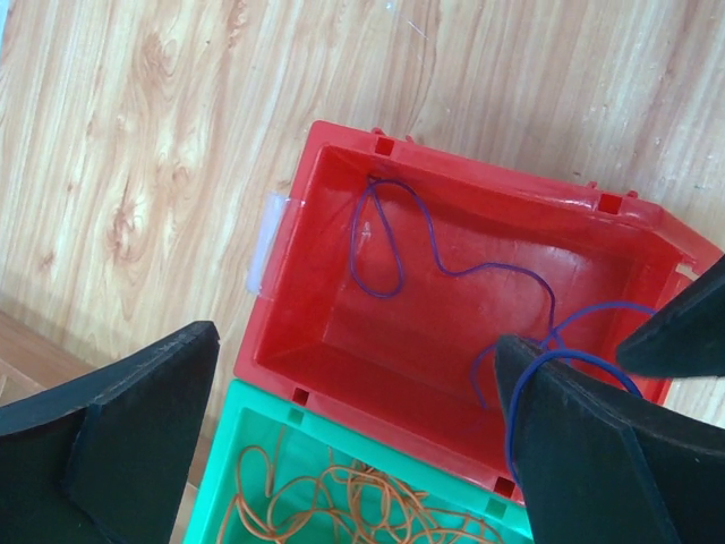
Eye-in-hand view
Along the camera's viewing axis, the surface at (721, 300) is 11 centimeters out.
The distance separating the surface at (509, 519) and the surface at (153, 115) is roughly 31 centimeters.
The surface at (509, 519) and the surface at (189, 77) differ in depth, and the closer of them is the surface at (509, 519).
The straight-line distance between the surface at (721, 300) and the surface at (189, 77) is 31 centimeters.
Seen from the camera, the surface at (148, 241) lies at a depth of 33 centimeters.
From where the picture was taken, the surface at (107, 120) is about 34 centimeters away.
The camera sees the surface at (441, 203) at a depth of 26 centimeters.
The surface at (153, 115) has a depth from the camera of 33 centimeters.
